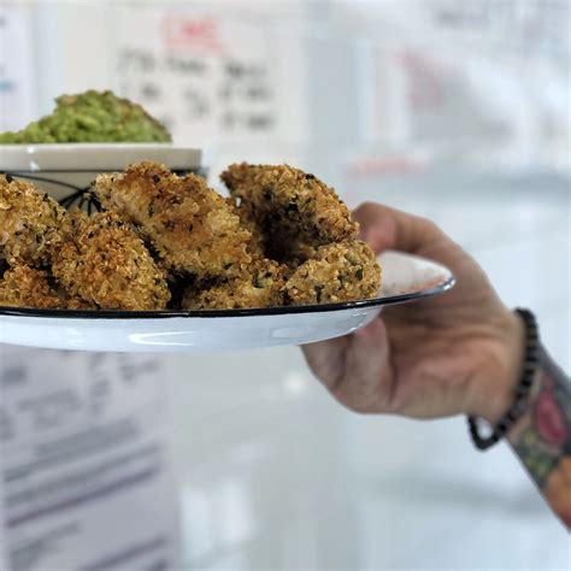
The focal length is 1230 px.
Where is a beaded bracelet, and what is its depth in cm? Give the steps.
Pixel: (519, 390)
Endpoints: (484, 449), (534, 316)
Apparent size = sqrt((534 - 484)^2 + (449 - 316)^2) = 142 px
Actual size: about 7.6 cm
Distance = focal length * actual size / apparent size = 1230 * 7.6 / 142 = 65.8 cm
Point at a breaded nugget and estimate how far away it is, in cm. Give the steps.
Pixel: (178, 219)
Endpoints: (101, 175), (247, 264)
Apparent size = sqrt((247 - 101)^2 + (264 - 175)^2) = 171 px
Actual size: about 6.2 cm
Distance = focal length * actual size / apparent size = 1230 * 6.2 / 171 = 44.6 cm
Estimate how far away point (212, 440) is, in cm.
93.0
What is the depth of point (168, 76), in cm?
83.3
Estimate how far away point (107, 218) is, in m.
0.448
